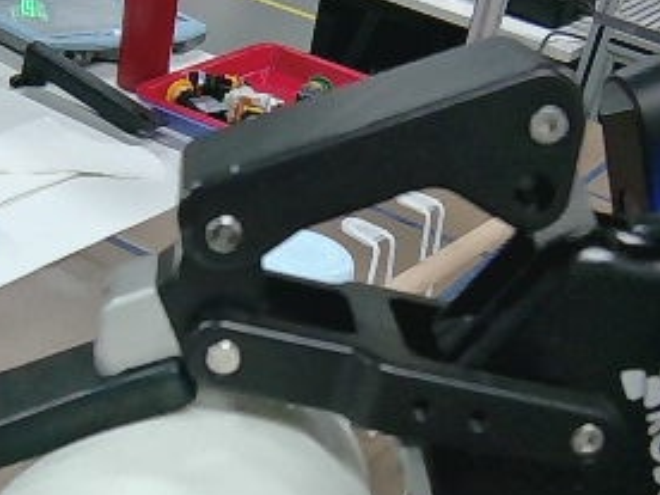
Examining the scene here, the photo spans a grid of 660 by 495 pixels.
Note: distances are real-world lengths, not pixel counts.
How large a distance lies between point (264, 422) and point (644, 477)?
6.1cm

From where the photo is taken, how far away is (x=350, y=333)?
0.175 metres

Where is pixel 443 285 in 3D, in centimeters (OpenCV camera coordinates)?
(5.7, 1.9, 55.8)

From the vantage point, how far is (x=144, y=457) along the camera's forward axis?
0.155 meters

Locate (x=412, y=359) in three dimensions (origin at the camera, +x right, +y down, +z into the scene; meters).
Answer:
(0.012, 0.017, 0.167)

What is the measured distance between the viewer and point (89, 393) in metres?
0.164

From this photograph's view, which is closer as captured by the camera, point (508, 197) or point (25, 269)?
point (508, 197)

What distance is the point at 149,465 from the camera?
152 mm

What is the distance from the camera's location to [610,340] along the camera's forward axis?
6.67 inches

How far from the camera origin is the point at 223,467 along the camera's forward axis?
154 mm

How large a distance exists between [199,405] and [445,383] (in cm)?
3.9

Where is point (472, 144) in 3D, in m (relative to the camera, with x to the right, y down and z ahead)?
(0.020, -0.014, 0.158)

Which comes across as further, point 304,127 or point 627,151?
point 627,151

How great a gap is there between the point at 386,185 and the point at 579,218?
3.2 centimetres

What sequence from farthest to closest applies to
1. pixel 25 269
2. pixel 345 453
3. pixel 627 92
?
pixel 25 269
pixel 627 92
pixel 345 453

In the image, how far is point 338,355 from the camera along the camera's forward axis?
162 millimetres

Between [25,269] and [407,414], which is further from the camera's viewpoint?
[25,269]

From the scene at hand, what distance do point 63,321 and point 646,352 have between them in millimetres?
633

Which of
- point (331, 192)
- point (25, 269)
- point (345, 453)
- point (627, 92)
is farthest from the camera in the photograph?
point (25, 269)

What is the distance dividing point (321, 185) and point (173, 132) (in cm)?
113.6

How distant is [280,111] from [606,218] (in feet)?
0.178

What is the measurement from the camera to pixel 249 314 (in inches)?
6.49

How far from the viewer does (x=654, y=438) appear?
0.572ft
